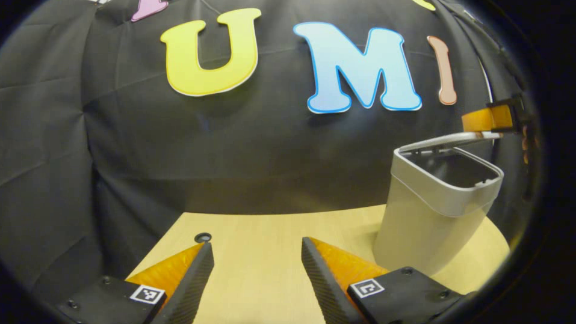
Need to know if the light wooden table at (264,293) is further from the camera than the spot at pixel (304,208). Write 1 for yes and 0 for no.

0

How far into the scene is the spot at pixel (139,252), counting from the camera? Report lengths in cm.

60.8

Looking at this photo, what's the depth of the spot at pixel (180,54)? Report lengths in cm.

44.1

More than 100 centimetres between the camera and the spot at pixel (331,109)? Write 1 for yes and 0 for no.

0

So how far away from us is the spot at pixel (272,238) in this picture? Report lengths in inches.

20.7

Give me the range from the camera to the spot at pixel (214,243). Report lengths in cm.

49.3

